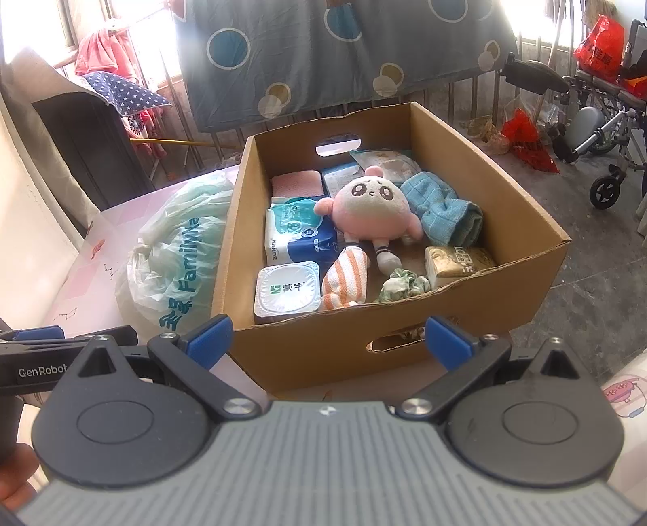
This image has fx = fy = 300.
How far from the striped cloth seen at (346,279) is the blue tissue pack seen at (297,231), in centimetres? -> 11.1
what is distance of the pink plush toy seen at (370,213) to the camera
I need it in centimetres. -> 35.0
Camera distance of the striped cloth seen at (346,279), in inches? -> 11.6
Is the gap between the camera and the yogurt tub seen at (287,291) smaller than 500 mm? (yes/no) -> yes
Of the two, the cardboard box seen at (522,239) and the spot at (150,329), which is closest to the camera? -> cardboard box seen at (522,239)
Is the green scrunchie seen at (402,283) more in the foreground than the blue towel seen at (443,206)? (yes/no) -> yes
